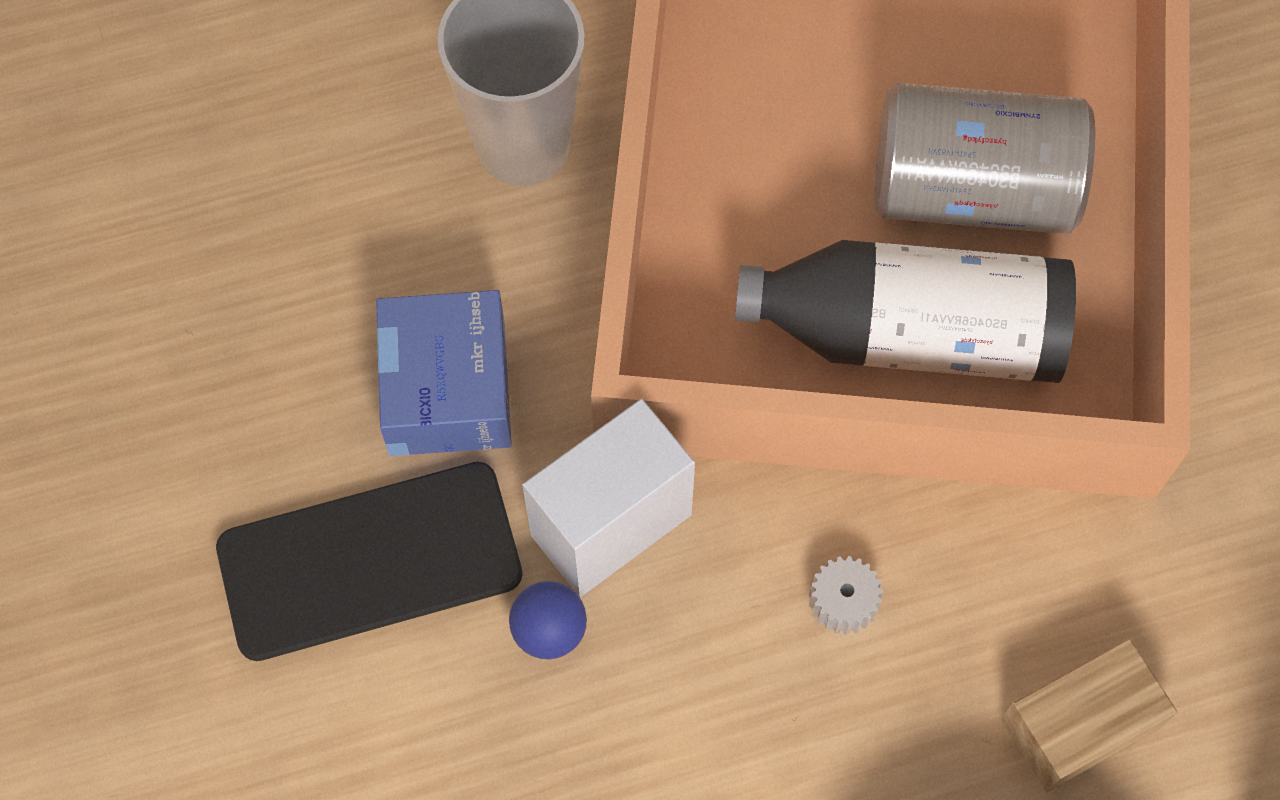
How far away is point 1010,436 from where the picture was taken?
1018 millimetres

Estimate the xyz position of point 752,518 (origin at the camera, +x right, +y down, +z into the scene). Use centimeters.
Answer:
(6.0, 6.3, 107.7)

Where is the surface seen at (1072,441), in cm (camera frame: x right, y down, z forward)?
(21.6, 2.1, 101.6)

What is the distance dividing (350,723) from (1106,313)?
1.523ft

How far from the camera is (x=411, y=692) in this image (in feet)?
3.423

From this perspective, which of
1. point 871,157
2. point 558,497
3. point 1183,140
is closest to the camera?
point 558,497

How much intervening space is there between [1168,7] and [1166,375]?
218 mm

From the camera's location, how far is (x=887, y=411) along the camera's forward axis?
1019mm

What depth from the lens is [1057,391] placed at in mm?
1100

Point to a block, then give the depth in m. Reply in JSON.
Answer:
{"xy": [1088, 715], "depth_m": 0.999}

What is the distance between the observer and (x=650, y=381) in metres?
1.025

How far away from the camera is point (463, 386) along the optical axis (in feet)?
3.473

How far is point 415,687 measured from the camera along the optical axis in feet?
3.426

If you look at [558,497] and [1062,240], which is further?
[1062,240]

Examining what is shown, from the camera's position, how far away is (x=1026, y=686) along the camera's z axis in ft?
3.424

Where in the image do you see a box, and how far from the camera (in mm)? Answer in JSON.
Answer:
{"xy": [443, 373], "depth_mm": 1061}

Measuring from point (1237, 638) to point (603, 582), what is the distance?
0.330 metres

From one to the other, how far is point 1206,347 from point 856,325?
0.207m

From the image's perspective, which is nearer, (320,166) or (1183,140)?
(1183,140)
